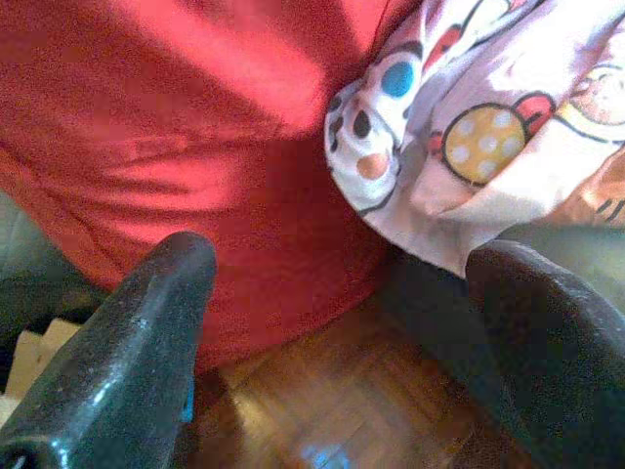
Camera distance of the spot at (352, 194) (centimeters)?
Approx. 35.0 cm.
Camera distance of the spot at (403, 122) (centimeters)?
Approx. 32.4 cm.
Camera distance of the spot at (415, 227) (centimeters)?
Approx. 36.2 cm.
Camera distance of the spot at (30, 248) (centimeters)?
Approx. 42.0 cm.
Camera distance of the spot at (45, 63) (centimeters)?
Approx. 17.4 cm.
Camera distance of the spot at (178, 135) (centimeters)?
Approx. 25.0 cm.
